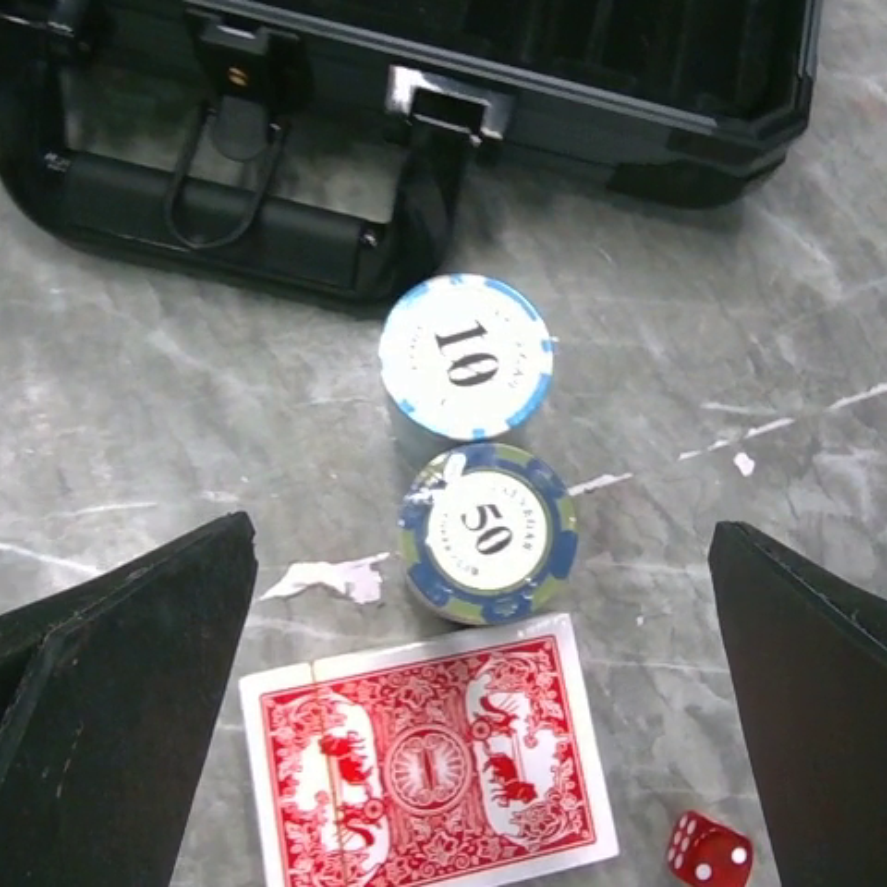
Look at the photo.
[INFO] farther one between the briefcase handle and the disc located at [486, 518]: briefcase handle
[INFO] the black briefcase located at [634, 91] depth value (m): 0.228
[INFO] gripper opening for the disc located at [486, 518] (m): 0.038
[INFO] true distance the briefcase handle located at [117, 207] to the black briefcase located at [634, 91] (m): 0.154
